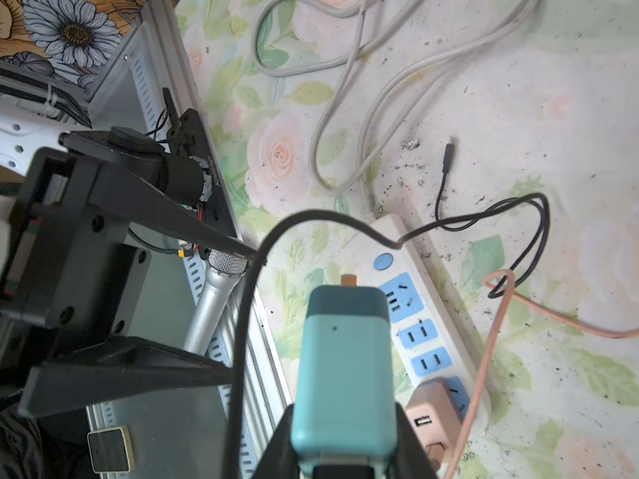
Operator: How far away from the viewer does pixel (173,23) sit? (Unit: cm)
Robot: 47.8 cm
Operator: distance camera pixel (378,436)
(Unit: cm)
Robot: 6.6 cm
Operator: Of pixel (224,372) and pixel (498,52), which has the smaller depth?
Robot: pixel (224,372)
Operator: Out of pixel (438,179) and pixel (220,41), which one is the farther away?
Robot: pixel (220,41)
